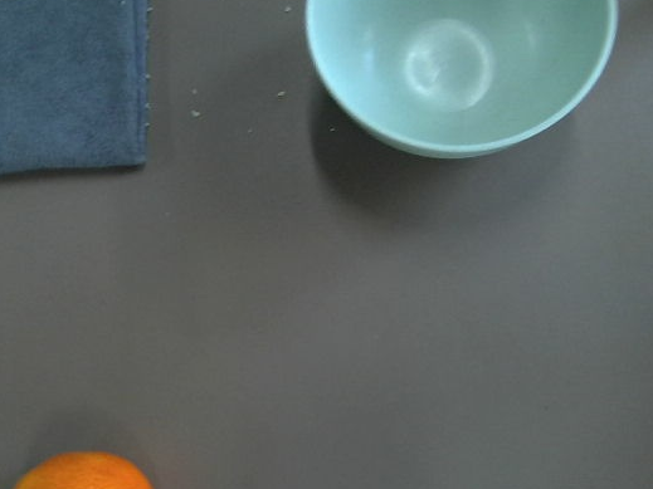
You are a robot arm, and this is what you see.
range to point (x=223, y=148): 324 mm.
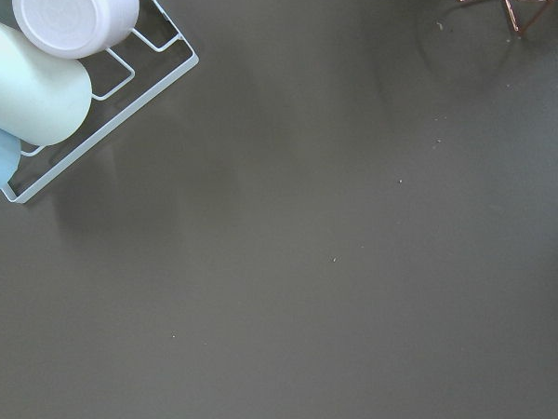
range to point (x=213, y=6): 418 mm.
